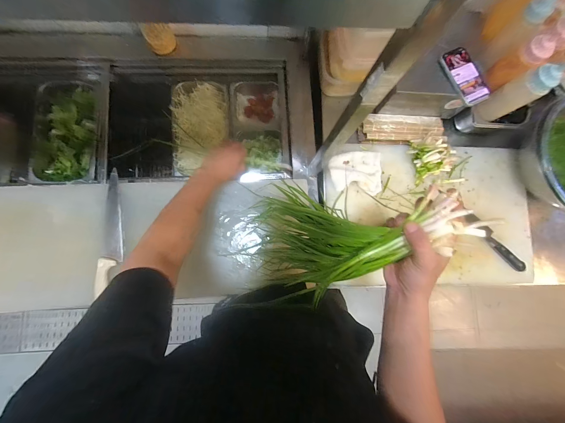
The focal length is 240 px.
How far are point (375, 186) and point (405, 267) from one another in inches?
14.67

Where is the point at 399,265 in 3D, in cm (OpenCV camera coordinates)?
(16.7, 7.8, 34.5)

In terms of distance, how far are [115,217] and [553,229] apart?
1.238 m

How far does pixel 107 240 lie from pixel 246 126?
0.498m

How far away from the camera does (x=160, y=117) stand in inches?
28.11

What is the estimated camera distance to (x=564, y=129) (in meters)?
0.731

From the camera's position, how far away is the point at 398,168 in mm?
699

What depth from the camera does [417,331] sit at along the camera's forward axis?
1.112 ft

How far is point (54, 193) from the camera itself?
61.3 cm

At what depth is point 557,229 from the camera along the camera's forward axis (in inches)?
28.04

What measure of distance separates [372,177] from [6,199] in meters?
0.934

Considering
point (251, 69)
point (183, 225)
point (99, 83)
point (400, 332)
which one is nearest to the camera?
point (400, 332)

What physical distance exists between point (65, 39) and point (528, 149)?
139.0 centimetres

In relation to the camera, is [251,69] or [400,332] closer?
[400,332]

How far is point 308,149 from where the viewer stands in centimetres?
71.3

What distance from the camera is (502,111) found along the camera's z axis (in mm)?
616

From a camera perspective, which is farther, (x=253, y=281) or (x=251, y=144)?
(x=251, y=144)

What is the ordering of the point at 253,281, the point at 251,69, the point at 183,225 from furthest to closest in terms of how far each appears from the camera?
the point at 251,69 → the point at 253,281 → the point at 183,225

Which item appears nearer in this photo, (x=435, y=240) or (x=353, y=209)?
(x=435, y=240)

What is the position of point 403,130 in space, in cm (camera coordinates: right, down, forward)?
(35.3, -23.5, 70.1)

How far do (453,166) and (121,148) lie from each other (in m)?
0.943

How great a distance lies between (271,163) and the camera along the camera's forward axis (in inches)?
30.28

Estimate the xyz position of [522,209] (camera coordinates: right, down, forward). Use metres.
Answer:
(0.703, -0.007, 0.706)
